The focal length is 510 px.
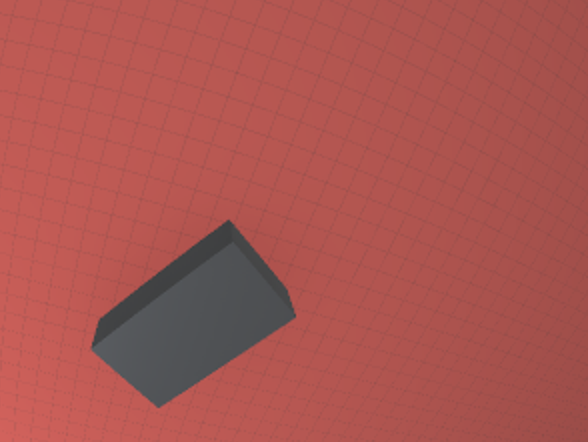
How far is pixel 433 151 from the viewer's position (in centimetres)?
18.5

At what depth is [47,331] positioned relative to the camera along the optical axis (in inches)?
7.22

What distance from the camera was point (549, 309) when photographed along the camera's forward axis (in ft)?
0.729

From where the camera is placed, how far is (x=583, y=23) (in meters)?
0.174

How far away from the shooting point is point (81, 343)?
7.41 inches

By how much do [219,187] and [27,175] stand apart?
0.067m

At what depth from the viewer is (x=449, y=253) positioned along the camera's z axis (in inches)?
7.94

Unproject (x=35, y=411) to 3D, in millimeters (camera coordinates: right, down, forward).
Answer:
(-115, 80, 196)

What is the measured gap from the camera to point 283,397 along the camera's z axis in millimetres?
215

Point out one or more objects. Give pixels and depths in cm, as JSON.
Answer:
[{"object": "block", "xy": [193, 317], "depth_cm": 17.0}]

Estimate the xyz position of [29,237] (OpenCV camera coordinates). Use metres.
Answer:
(-0.095, 0.002, 0.169)

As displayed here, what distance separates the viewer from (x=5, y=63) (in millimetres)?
147
